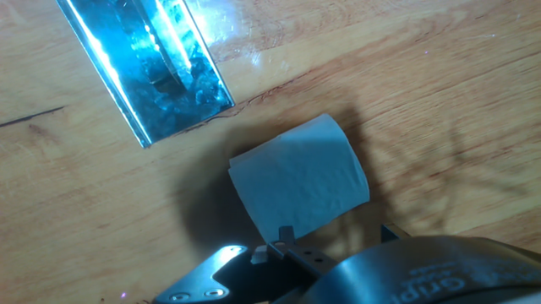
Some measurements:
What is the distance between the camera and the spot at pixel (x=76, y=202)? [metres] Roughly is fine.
about 0.40 metres
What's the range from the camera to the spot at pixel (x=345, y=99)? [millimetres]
about 417 millimetres
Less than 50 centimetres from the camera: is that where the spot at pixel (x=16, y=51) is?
yes
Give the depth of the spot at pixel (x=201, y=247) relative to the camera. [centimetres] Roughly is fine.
about 43 centimetres
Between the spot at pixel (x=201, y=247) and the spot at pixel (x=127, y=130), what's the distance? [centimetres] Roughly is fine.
about 15 centimetres
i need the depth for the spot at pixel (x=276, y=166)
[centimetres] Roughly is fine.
about 34 centimetres
